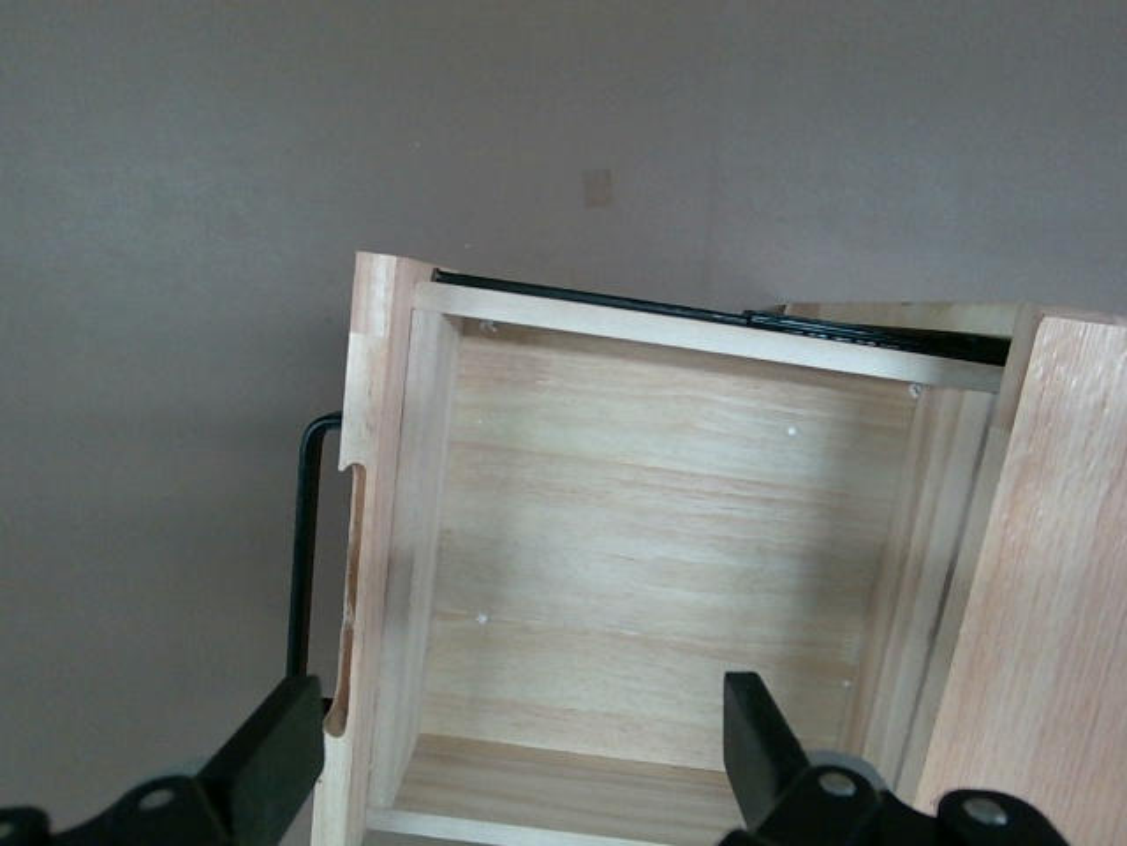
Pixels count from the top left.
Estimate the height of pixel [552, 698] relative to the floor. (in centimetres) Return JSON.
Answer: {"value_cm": 21.0}
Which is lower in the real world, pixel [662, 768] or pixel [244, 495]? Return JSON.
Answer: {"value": "pixel [244, 495]"}
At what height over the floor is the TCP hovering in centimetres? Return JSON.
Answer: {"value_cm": 44.4}
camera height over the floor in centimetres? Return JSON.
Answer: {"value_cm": 59.5}
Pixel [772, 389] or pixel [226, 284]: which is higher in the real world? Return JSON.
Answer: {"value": "pixel [772, 389]"}
